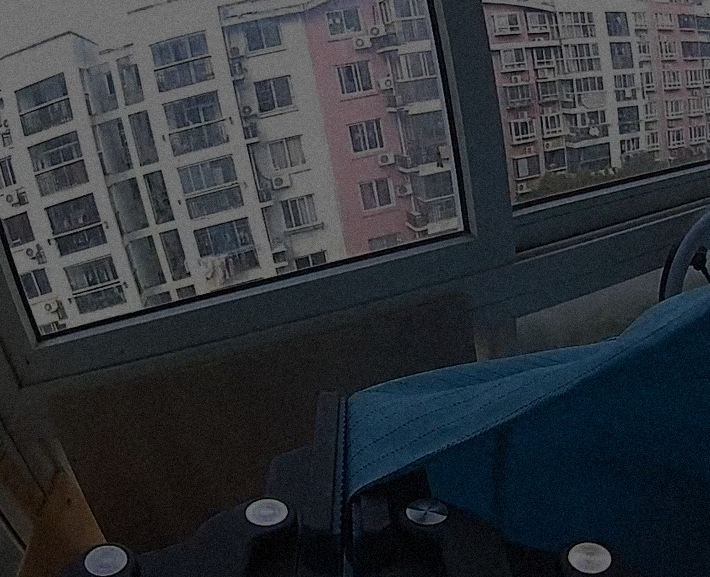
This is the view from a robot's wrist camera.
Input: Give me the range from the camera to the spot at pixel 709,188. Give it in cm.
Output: 77.5
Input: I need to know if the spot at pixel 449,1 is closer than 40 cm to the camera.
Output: nope
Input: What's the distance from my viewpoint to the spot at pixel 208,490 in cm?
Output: 63.7
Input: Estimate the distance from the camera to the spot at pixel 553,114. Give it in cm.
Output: 67.4
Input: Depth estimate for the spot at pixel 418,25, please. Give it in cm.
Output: 53.8
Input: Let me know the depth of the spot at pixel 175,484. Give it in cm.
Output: 62.6
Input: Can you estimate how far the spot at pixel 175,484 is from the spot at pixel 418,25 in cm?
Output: 64.7
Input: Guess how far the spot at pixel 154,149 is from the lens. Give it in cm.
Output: 54.2
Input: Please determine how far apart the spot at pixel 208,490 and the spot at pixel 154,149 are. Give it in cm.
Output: 43.7
